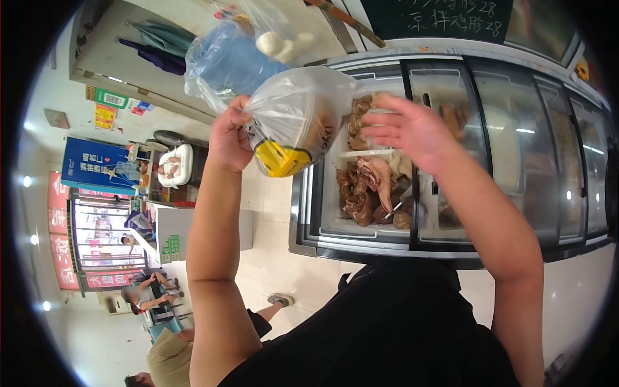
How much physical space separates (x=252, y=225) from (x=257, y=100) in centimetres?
177.7

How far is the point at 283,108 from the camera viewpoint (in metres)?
0.231

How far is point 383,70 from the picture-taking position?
665mm

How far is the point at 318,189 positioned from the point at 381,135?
1.483 ft

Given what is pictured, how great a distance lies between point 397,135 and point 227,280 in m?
0.407

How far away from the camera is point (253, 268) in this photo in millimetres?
1821

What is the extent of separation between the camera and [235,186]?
0.992ft

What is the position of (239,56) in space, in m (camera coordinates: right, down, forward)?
(-0.251, -0.428, 0.478)

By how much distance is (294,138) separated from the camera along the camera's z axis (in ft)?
0.788

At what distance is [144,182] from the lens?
180.7 centimetres

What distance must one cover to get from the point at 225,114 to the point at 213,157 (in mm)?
66

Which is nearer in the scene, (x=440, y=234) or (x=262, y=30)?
(x=262, y=30)

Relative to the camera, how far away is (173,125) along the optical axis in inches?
50.66

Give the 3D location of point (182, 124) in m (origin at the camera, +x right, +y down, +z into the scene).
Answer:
(-1.126, -0.551, 1.267)

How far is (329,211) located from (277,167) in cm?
56.9

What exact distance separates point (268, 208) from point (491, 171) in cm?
162.8

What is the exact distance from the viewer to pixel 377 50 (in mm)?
617

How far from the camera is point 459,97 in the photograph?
0.623 meters

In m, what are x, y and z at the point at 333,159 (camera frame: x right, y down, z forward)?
(0.055, -0.136, 0.827)
